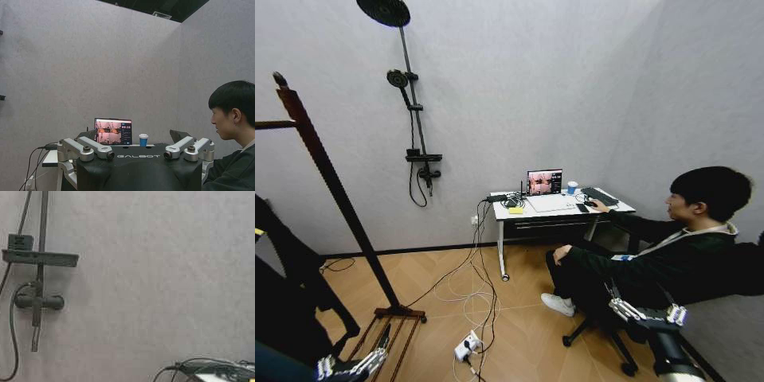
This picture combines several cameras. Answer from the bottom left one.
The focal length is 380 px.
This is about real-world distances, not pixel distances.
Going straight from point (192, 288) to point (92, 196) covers 0.55 m.
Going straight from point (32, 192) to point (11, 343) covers 0.61 m.
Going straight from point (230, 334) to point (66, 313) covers 0.68 m.
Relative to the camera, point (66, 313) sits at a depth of 1.53 m.
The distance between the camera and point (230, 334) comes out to 1.64 m.
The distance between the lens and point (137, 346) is 1.58 m.
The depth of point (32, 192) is 1.51 m.
